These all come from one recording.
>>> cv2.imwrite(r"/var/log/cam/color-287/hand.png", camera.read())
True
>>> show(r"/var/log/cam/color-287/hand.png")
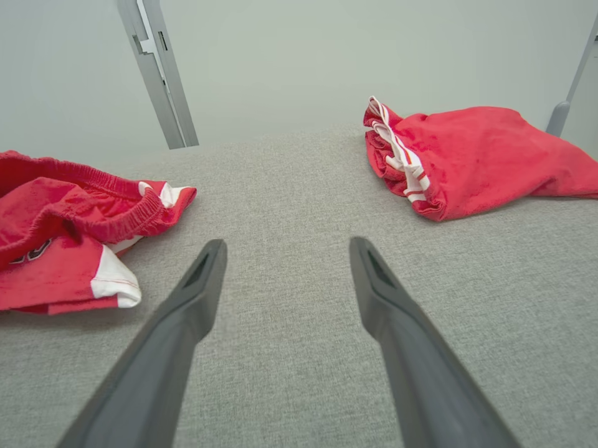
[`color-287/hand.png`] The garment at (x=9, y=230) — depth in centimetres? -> 20.8 cm
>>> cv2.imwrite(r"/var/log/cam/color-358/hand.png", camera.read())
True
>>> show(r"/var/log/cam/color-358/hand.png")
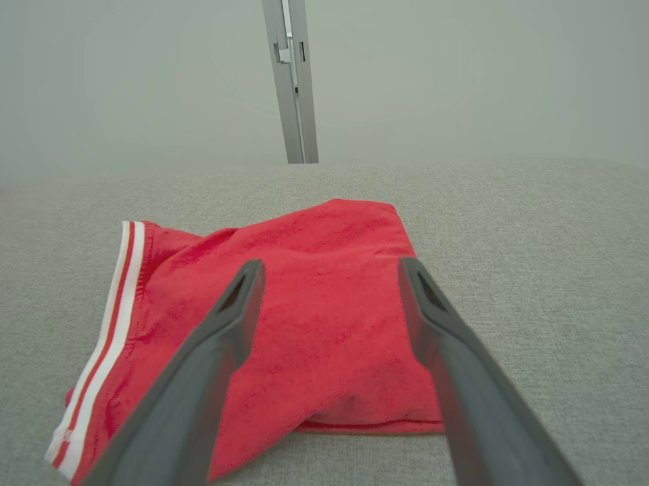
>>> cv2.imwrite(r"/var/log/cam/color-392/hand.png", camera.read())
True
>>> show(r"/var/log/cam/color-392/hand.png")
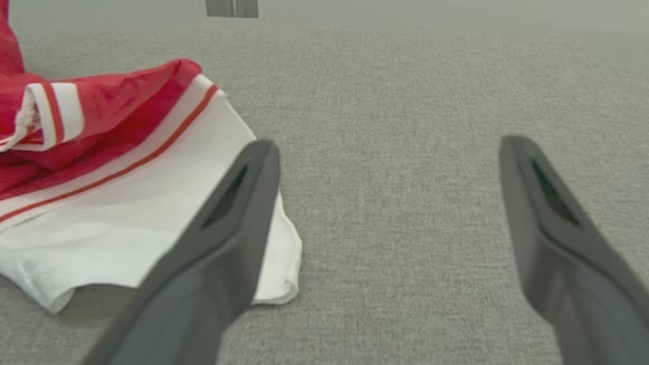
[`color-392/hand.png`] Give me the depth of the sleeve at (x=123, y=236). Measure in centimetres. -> 24.0 cm
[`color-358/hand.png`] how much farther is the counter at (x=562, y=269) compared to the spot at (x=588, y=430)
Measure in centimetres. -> 8.8 cm
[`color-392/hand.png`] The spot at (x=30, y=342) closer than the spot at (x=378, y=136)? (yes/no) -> Yes
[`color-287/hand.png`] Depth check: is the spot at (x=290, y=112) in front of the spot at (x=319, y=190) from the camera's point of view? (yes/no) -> No
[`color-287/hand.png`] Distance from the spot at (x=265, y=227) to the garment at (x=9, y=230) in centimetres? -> 19.4 cm
